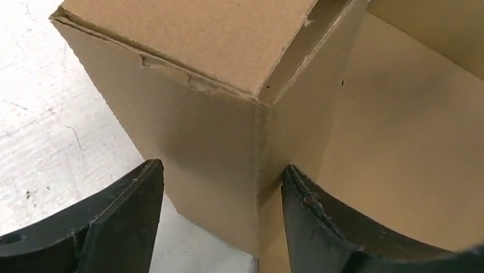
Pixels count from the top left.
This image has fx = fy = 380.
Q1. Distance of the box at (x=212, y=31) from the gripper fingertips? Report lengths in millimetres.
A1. 70

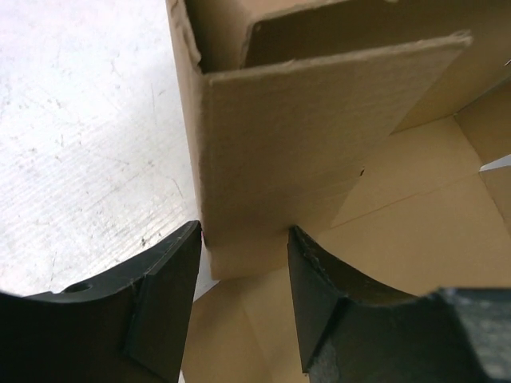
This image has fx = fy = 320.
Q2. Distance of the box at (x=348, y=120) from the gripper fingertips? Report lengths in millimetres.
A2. 83

